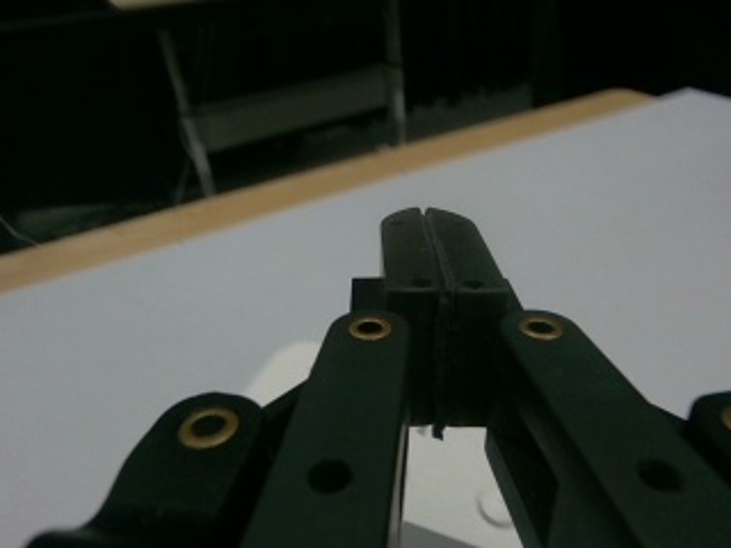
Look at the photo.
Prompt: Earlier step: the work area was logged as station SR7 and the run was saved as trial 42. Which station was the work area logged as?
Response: Station SR7

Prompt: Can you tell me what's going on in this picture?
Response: A black robot gripper with brass-coloured rings at its joints is held over a pale surface with a wood-coloured edge, with a whitish object partly hidden beneath it and a dark background beyond.

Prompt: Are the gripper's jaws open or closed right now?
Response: Closed

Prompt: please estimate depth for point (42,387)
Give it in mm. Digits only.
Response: 284

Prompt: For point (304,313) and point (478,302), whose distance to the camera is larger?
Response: point (304,313)

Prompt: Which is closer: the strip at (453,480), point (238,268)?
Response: strip at (453,480)

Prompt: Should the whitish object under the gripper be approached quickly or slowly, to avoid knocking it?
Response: Slowly

